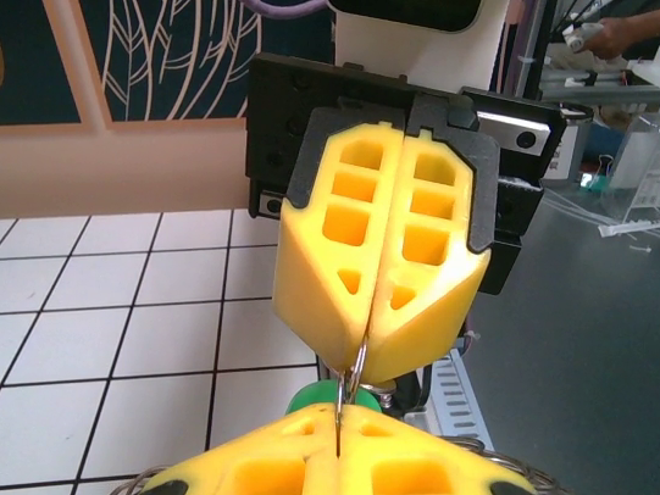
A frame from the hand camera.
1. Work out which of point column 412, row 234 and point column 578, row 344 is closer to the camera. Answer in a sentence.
I'd say point column 412, row 234.
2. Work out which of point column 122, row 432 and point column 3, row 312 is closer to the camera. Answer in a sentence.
I'd say point column 122, row 432.
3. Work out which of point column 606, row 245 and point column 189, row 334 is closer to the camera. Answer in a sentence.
I'd say point column 189, row 334.
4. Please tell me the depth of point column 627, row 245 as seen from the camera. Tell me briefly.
About 627mm from the camera.
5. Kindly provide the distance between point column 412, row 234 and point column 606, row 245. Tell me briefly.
About 616mm apart.
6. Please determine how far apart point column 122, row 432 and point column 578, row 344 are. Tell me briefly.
approx 445mm
